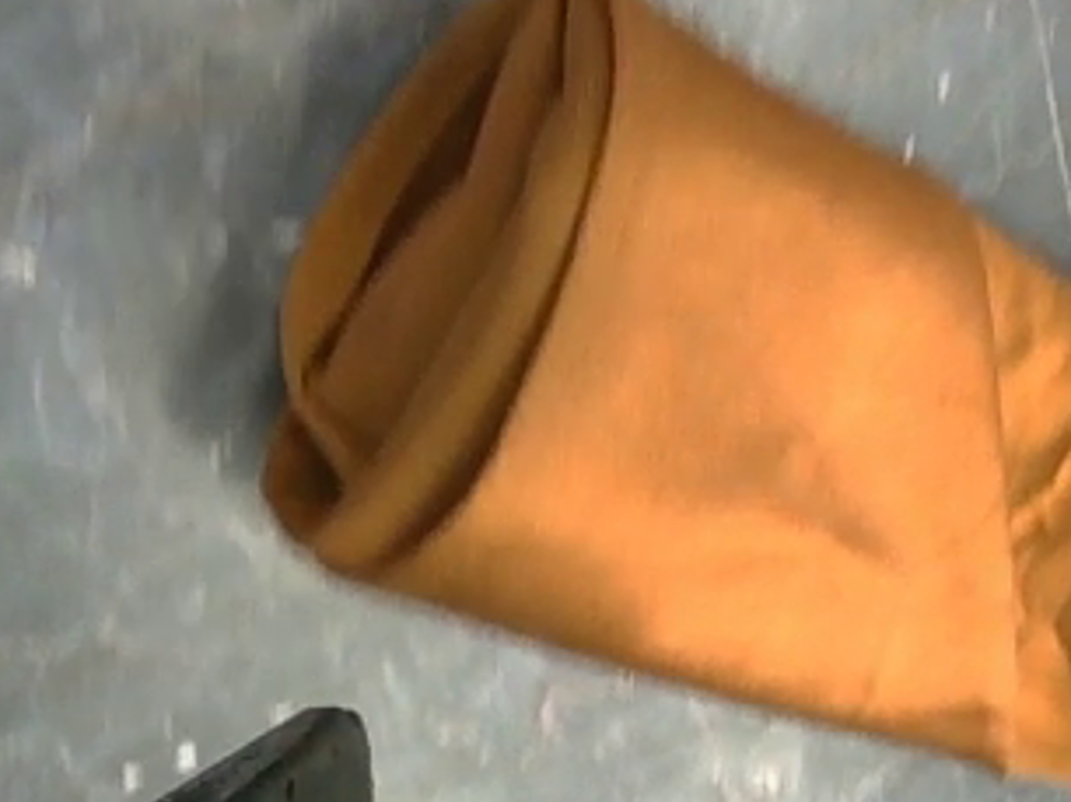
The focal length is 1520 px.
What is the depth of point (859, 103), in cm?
22.5
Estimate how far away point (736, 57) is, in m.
0.208
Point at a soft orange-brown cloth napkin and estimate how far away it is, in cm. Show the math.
Pixel: (726, 429)
Edges: (662, 673), (960, 203)
Size in pixels = sqrt((960 - 662)**2 + (673 - 203)**2) = 557 px
Real size ~ 8.1 cm
Depth = focal length * real size / size in pixels = 1520 * 8.1 / 557 = 22.1 cm
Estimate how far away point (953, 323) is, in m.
0.223
